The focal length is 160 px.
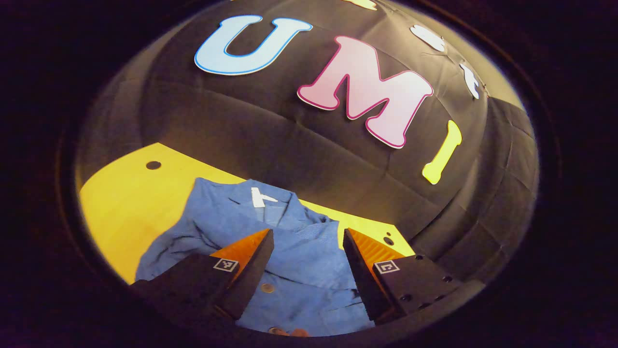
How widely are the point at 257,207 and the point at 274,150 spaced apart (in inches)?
7.35

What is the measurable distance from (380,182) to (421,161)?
18.7cm

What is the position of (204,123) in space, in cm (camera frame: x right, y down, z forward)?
(-31.6, -18.7, 36.3)

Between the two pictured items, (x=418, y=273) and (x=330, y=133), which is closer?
(x=418, y=273)

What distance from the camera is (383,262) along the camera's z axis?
0.239 feet

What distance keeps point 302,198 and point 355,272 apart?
41.9 centimetres

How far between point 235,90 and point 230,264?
440 mm

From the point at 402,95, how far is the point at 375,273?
0.484 metres

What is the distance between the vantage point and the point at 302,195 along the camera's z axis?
504 millimetres

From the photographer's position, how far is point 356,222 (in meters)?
0.540

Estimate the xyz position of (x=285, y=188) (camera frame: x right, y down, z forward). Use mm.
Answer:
(-73, 36, 485)

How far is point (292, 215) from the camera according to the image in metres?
0.411

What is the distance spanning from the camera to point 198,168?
0.420 meters

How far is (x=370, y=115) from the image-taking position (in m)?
0.365

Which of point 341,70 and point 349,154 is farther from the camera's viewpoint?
point 349,154

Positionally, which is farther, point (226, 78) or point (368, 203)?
point (368, 203)

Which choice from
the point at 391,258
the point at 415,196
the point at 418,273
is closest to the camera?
the point at 418,273

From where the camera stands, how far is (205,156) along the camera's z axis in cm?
42.0

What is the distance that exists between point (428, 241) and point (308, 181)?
0.892 metres

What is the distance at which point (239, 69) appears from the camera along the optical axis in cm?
28.2

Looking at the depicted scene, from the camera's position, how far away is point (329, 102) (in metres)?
0.346

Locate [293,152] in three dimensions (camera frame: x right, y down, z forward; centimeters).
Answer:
(-4.2, -8.0, 41.9)

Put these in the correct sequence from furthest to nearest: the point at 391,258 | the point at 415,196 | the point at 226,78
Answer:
the point at 415,196
the point at 226,78
the point at 391,258
